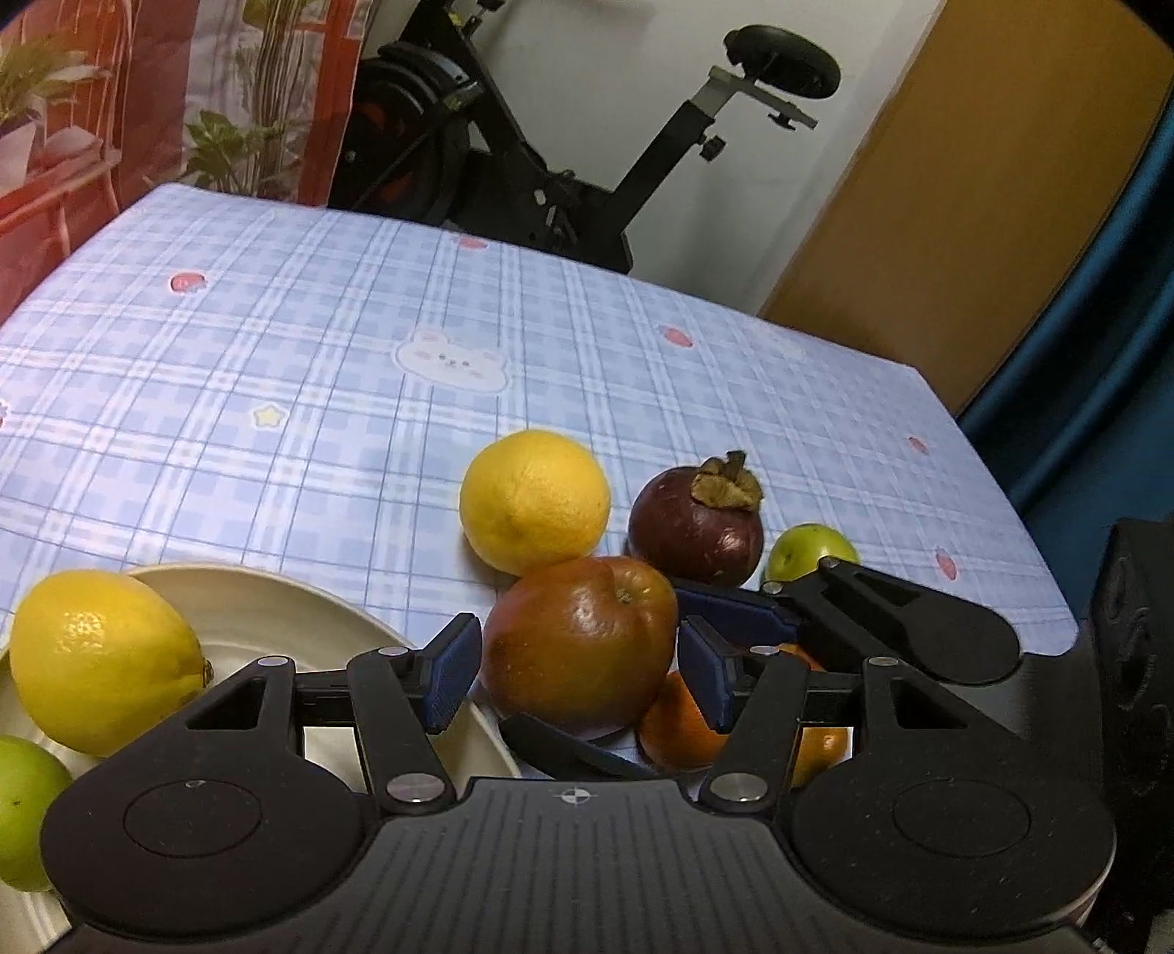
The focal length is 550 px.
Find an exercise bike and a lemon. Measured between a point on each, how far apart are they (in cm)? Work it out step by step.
Exercise bike: pixel (409, 160), depth ≈ 93.8 cm
Lemon: pixel (536, 494), depth ≈ 17.9 cm
Difference across the image ≈ 76.7 cm
Depth difference = 93.8 − 17.9 = 75.9 cm
Distance = √(difference across the image² + depth difference²) = √(76.7² + 75.9²) = 107.9 cm
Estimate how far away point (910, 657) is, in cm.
13.6
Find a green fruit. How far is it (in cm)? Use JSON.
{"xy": [805, 544], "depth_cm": 23.5}
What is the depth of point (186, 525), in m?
0.175
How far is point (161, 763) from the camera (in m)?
0.054
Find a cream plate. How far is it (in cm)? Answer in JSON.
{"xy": [242, 614], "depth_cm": 14.6}
